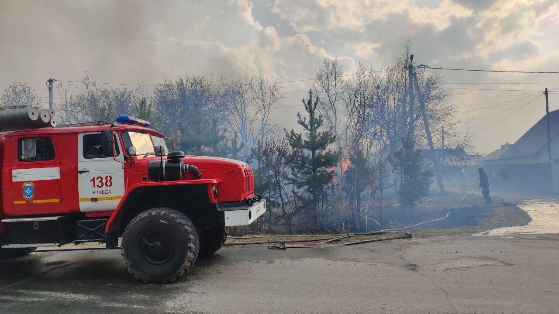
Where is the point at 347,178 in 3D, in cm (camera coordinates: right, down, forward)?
(385, 120, 1816)

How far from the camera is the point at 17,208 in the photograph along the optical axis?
5.27 metres

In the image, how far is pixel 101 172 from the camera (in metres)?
5.27

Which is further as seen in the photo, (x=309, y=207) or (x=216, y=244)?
(x=309, y=207)

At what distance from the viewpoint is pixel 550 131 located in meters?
34.2

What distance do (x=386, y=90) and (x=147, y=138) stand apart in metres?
29.9

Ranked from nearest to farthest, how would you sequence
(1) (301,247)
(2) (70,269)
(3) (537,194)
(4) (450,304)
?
1. (4) (450,304)
2. (2) (70,269)
3. (1) (301,247)
4. (3) (537,194)

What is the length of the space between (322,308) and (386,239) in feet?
14.7

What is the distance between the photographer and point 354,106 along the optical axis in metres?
18.5

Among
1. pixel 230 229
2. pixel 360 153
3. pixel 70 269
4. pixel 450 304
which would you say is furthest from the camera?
pixel 360 153

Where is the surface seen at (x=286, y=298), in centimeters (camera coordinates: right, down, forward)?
(9, 182, 411)

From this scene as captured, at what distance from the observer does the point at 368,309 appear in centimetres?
373

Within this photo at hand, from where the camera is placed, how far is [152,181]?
512 cm

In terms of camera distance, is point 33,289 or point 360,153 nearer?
point 33,289

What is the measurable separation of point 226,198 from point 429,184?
18.5 metres

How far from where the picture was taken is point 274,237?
8.86 m

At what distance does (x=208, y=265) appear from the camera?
5.82m

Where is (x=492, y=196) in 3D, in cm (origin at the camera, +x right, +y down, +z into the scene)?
(1655, 310, 2484)

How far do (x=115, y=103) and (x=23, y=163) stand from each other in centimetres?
3536

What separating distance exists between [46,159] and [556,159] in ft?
135

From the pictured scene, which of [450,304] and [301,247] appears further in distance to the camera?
[301,247]

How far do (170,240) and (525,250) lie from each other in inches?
267

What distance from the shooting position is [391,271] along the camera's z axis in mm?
5113
